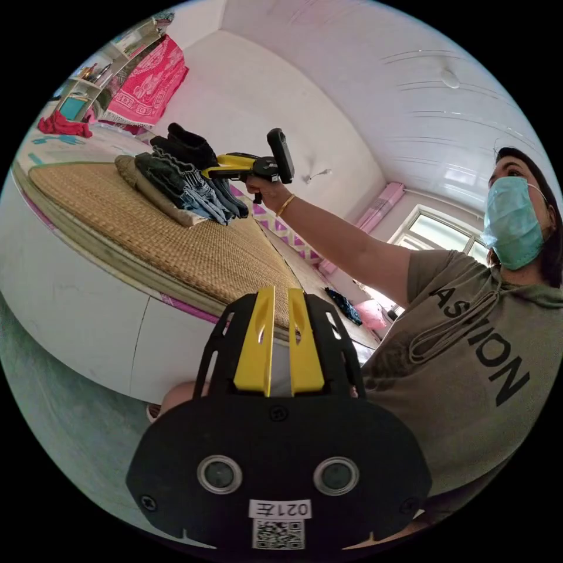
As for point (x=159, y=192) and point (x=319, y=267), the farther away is point (x=319, y=267).
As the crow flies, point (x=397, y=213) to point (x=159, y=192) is 3.2 m.
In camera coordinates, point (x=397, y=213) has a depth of 2.3 m.
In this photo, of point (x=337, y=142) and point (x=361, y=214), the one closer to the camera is point (x=337, y=142).
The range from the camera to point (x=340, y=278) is 2.7 m.
